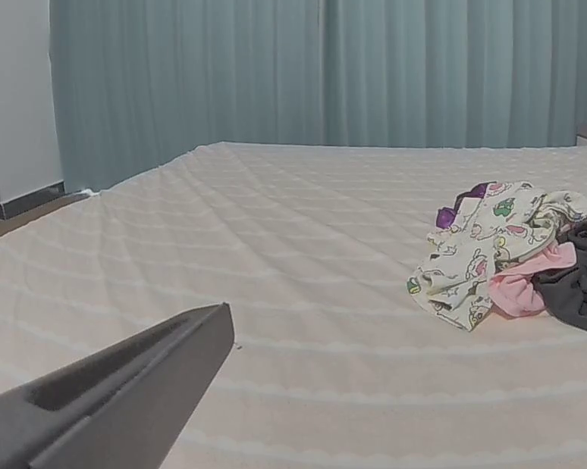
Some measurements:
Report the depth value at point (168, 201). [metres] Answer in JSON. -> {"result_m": 1.00}
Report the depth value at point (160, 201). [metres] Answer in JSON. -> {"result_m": 1.01}
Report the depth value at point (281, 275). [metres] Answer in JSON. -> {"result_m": 0.65}
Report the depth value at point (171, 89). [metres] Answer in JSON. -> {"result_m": 2.00}
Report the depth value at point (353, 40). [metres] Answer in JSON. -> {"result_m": 1.65}
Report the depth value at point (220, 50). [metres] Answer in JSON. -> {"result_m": 1.84}
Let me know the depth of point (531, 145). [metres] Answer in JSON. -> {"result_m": 1.64}
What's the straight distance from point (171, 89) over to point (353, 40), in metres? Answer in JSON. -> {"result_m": 0.99}
